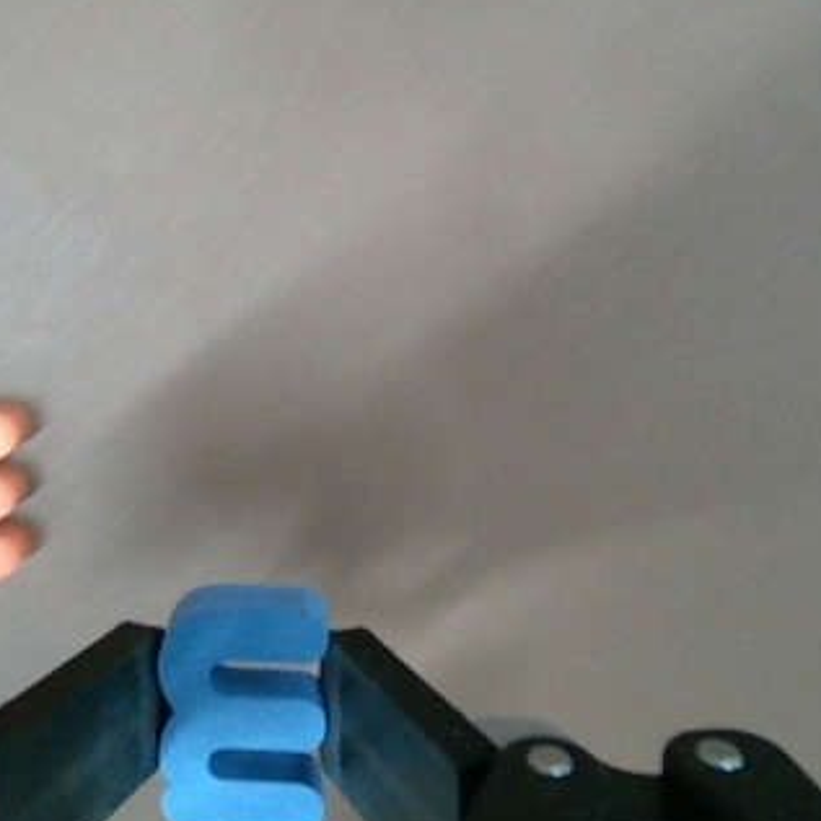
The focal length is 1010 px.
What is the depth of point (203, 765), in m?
0.142
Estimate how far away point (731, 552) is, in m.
0.182
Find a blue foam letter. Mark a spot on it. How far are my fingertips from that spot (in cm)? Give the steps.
Where the fingertips would meet: pixel (245, 688), depth ≈ 16.4 cm
Blue foam letter: pixel (244, 726), depth ≈ 14.1 cm
Ahead = object depth - fingertip depth = 14.1 - 16.4 = -2.3 cm
Right of the fingertips ≈ 0.1 cm
Down from the fingertips ≈ -0.3 cm
Straight-line distance = sqrt(ahead^2 + right^2 + down^2) = sqrt((-2.3)^2 + 0.1^2 + (-0.3)^2) = 2.3 cm
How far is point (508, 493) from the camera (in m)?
0.182
